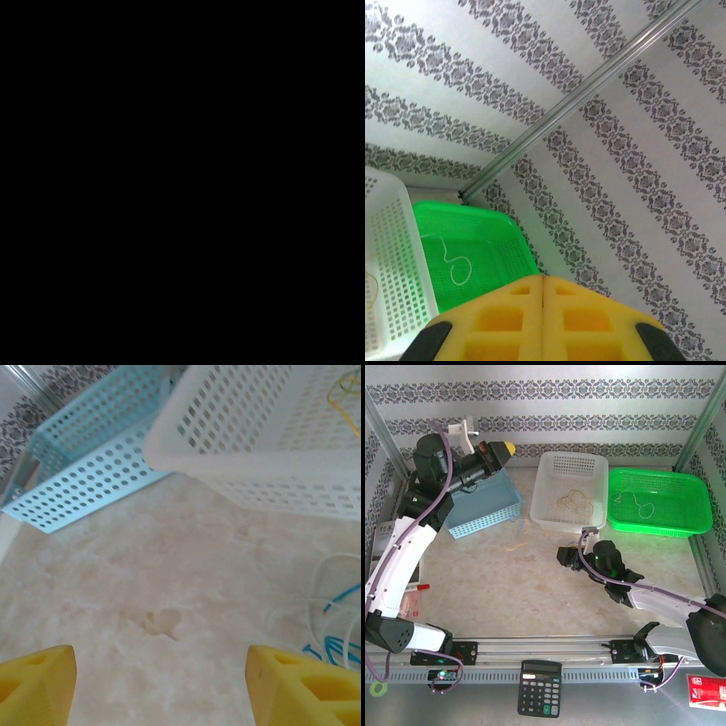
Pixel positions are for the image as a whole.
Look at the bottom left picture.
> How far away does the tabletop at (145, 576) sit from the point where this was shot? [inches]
The camera is 12.0 in from the tabletop at (145, 576).
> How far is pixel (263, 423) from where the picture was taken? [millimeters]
Roughly 298 mm from the viewpoint.
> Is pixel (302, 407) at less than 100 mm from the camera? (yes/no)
no
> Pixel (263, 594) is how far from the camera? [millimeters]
Depth: 231 mm.
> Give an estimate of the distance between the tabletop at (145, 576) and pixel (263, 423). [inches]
Looks like 7.6 in.
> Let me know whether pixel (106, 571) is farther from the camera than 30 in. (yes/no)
no
